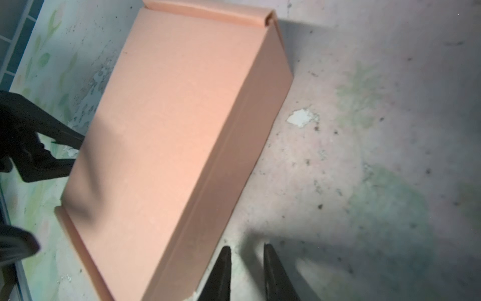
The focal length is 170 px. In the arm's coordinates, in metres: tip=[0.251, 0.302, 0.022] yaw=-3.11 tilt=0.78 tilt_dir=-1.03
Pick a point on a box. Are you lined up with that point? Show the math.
Box: pixel (199, 85)
Spot straight below the gripper: (249, 249)
Offset right in the picture ≈ -0.008 m
Offset up in the picture ≈ 0.081 m
Picture right, in the arm's axes = (cos(yaw), sin(yaw)) = (cos(-3.11), sin(-3.11)) = (-1.000, -0.032)
Picture up, in the arm's axes = (-sin(yaw), cos(yaw)) = (0.032, -1.000)
Move = offset right · picture right + offset up · picture up = -0.008 · (-1.000, -0.032) + 0.081 · (0.032, -1.000) = (0.011, -0.081) m
New position = tip + move = (0.251, 0.302) + (0.011, -0.081) = (0.262, 0.221) m
Distance to move = √(0.011² + (-0.081)²) = 0.082 m
Lined up (within 0.02 m)? 0.082 ≥ 0.02, so no
